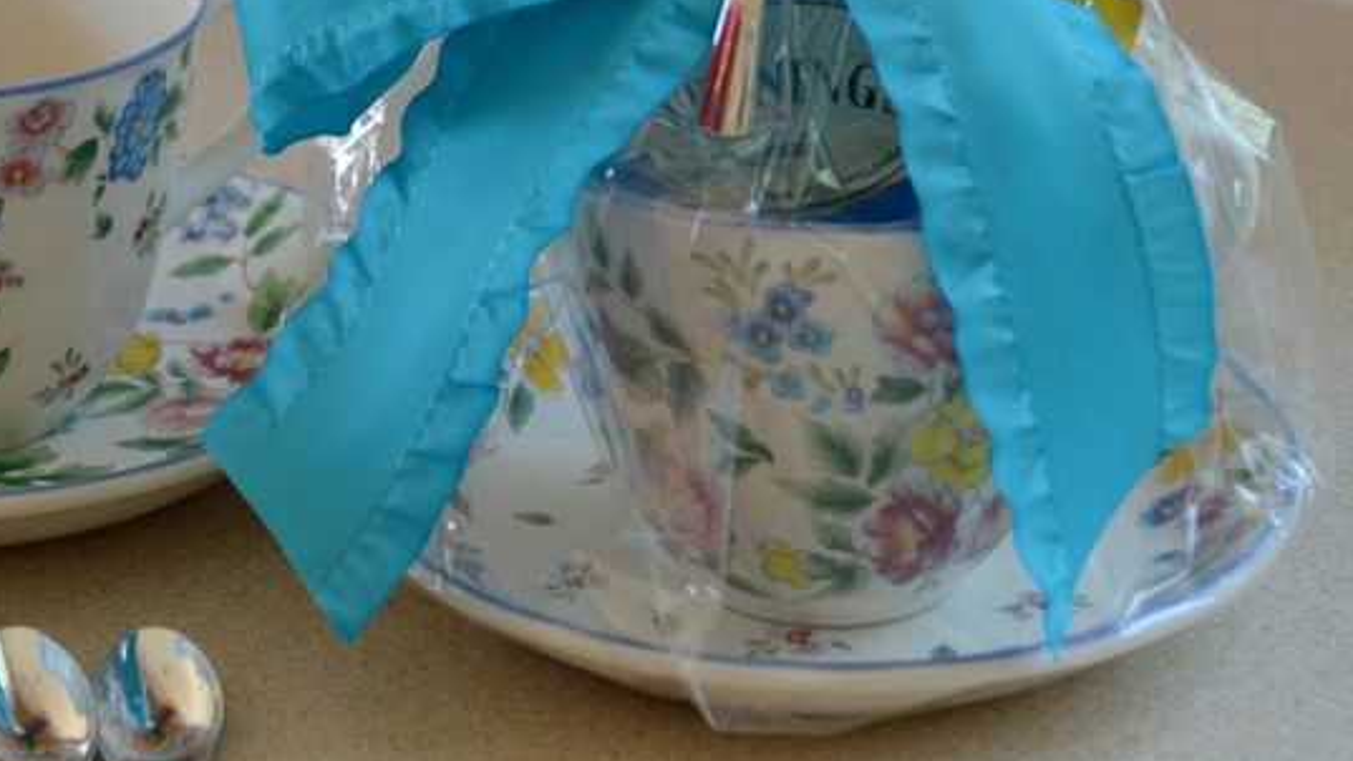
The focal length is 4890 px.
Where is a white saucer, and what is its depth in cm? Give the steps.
Location: (797, 674)
Edge pixels: (411, 573), (1248, 580)
Size in the image = √((1248 − 411)² + (580 − 573)²) = 837 px
True size ≈ 13.3 cm
Distance = focal length × true size ÷ size in the image = 4890 × 13.3 ÷ 837 = 77.7 cm
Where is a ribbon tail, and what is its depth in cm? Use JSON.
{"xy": [1029, 197], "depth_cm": 72.3}
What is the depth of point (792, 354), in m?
0.745
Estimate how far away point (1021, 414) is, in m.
0.722
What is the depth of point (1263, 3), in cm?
110.2
